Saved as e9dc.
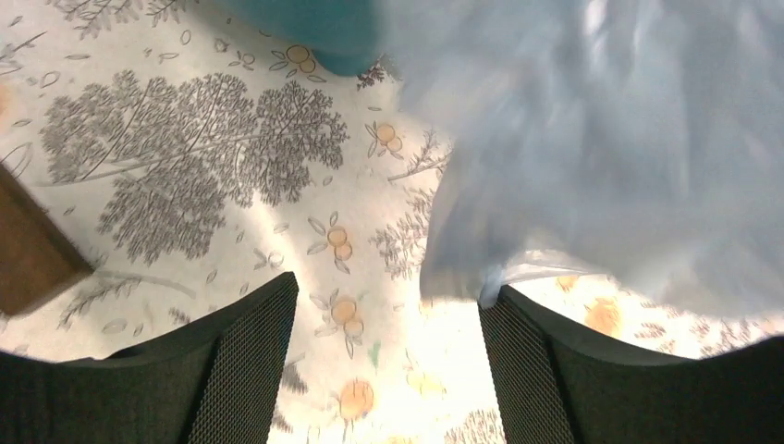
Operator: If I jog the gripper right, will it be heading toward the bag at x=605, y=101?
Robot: Yes.
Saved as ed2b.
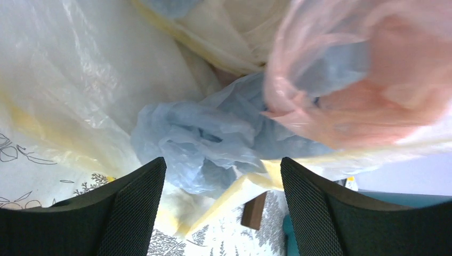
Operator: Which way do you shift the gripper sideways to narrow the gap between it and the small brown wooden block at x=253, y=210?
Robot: Right.
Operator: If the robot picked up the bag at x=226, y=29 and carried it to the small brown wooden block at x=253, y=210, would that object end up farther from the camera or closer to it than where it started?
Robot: Farther.
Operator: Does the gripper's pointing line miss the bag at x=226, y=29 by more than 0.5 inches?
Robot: Yes.
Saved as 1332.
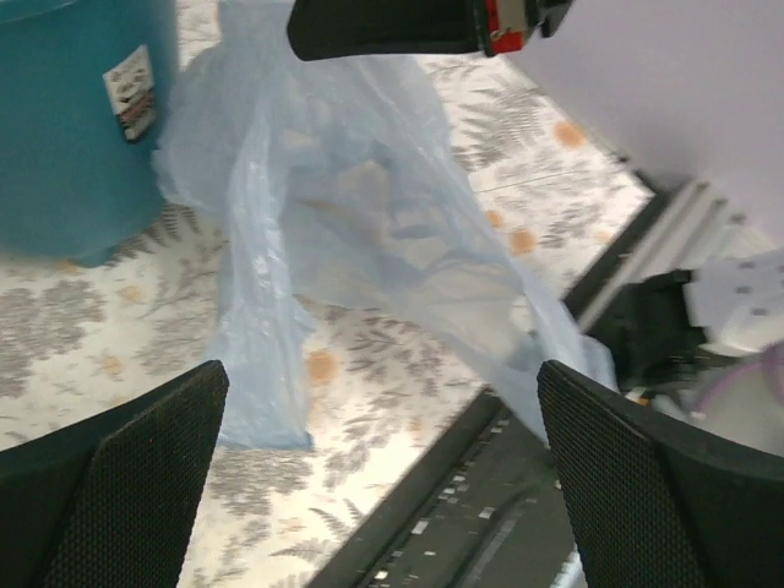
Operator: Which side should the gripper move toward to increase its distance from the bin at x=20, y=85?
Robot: Right.
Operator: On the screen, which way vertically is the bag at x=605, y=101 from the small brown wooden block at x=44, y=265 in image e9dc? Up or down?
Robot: Up.
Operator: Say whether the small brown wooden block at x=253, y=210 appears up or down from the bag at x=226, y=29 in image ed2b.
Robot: Down.
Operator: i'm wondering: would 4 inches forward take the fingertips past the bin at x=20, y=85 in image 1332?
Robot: No.
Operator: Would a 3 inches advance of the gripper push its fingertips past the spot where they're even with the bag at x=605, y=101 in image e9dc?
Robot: No.
